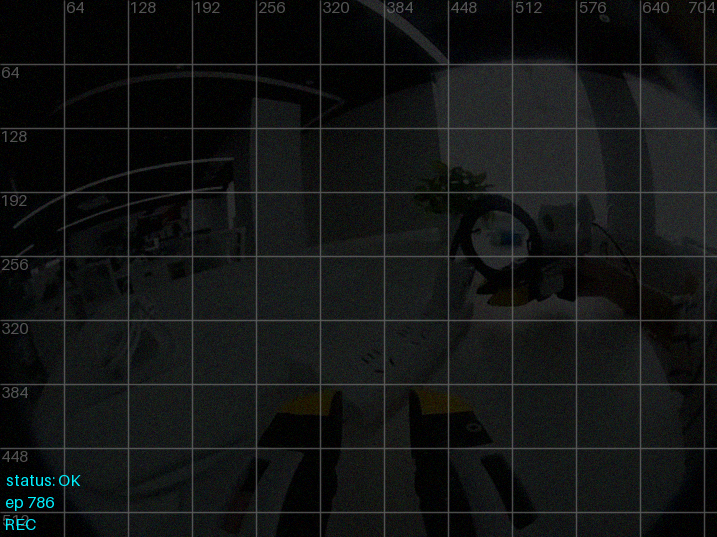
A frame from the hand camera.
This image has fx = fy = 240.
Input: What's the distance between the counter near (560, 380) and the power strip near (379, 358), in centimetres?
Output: 16.3 centimeters
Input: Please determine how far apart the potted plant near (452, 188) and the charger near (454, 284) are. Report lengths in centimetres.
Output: 78.1 centimeters
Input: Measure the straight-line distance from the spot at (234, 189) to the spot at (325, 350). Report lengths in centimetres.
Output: 354.4 centimeters
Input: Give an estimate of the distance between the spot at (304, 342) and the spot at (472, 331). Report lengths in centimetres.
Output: 18.9 centimeters
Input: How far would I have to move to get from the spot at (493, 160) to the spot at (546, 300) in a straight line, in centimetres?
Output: 215.9 centimeters
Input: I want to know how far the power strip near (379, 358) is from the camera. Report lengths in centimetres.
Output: 17.0 centimeters
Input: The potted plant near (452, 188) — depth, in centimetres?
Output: 87.0 centimeters
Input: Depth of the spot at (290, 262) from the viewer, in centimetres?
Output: 72.3 centimeters
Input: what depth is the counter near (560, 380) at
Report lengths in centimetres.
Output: 14.1 centimeters
